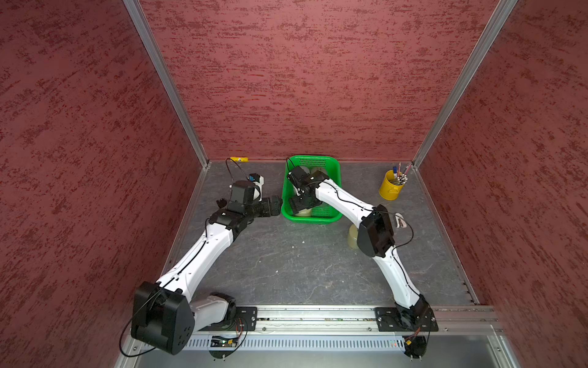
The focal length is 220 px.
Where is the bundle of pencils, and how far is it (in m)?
(399, 178), 0.941 m
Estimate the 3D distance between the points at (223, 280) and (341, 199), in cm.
56.2
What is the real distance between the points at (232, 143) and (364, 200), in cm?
74.0
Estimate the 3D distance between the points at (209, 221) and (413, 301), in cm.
62.1
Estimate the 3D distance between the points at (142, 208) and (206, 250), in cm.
46.0
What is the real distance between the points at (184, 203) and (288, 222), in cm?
53.0
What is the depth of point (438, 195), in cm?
109.4
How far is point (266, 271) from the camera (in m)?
0.860
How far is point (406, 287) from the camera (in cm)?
64.0
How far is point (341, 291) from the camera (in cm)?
81.8
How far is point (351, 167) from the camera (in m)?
1.220
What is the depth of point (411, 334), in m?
0.735
